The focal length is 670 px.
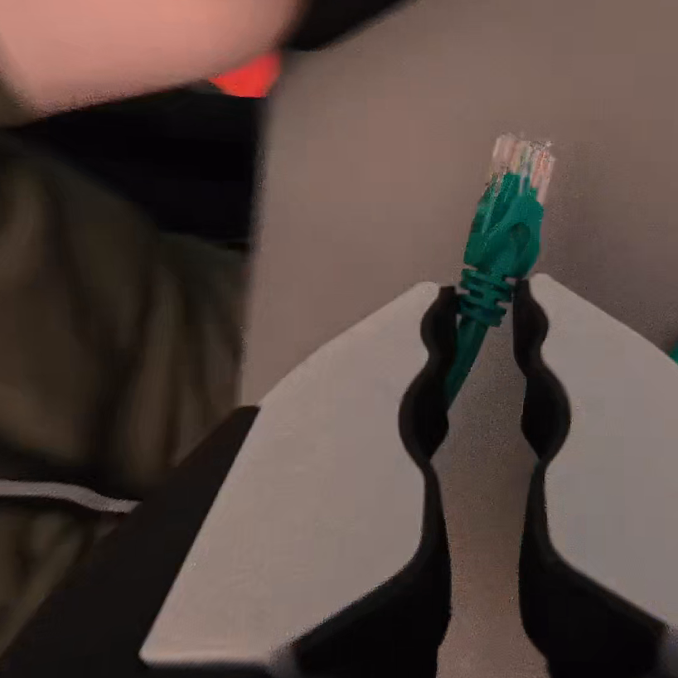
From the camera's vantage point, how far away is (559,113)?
0.203 m

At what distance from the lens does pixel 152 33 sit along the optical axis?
0.305 metres

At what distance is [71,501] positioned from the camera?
36.5 centimetres

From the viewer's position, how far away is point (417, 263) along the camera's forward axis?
0.246 m

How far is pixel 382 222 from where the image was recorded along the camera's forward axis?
0.876 feet

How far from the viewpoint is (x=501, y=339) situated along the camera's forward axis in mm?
208

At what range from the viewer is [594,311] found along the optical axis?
111 mm
